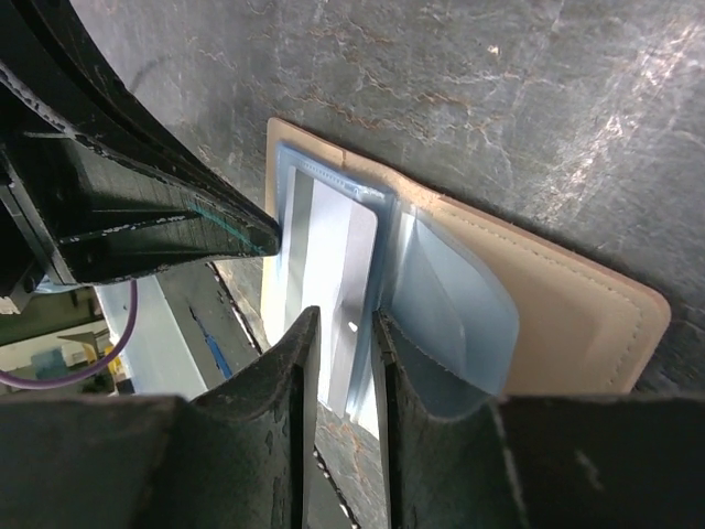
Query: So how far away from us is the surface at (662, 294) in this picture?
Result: roughly 8.4 cm
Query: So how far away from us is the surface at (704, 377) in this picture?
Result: roughly 8.2 cm
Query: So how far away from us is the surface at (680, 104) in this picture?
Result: roughly 7.6 cm
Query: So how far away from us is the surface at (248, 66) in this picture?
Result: roughly 19.2 cm
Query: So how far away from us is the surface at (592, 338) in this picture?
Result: roughly 9.4 cm
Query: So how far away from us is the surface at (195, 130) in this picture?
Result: roughly 26.0 cm
